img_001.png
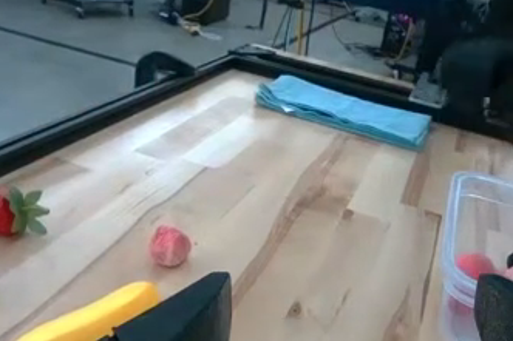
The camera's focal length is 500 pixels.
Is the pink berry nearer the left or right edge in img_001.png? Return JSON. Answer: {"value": "left"}
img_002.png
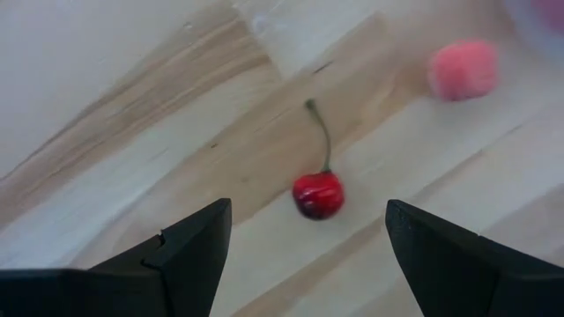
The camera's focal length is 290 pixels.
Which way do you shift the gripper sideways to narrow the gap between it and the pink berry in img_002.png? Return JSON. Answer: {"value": "right"}
